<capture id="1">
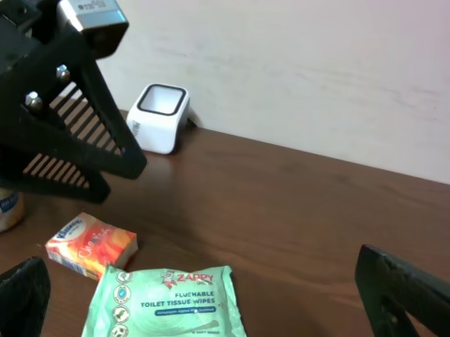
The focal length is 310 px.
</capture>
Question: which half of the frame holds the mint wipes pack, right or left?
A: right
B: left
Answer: B

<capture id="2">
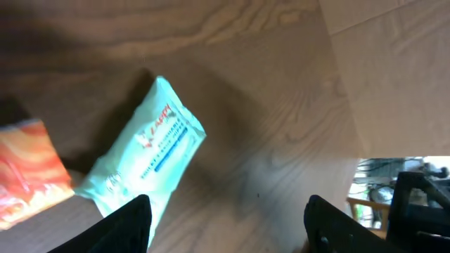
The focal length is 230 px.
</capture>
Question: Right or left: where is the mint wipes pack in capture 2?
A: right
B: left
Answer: B

